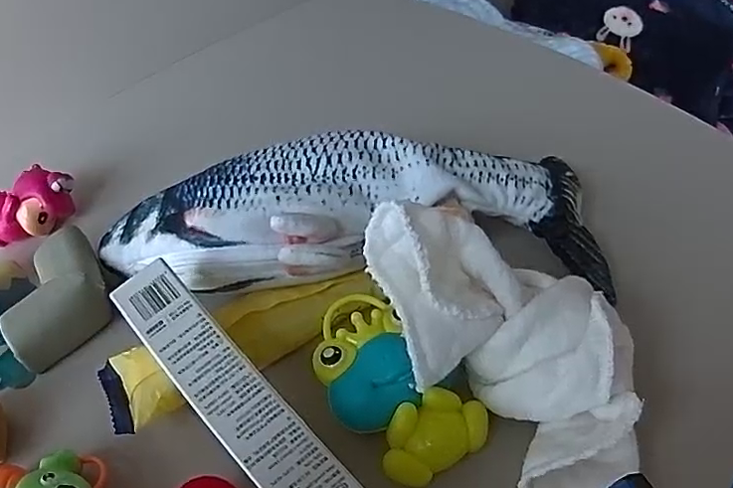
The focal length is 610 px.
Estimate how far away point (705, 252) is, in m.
0.280
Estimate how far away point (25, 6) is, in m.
0.366
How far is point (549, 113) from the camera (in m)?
0.365
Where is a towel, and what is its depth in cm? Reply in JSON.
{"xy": [536, 343], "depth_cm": 21.1}
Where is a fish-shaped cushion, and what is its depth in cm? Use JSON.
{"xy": [307, 184], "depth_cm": 27.1}
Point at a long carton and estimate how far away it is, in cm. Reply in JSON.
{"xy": [248, 412], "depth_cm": 21.4}
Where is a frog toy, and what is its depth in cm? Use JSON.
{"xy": [377, 383], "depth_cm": 22.9}
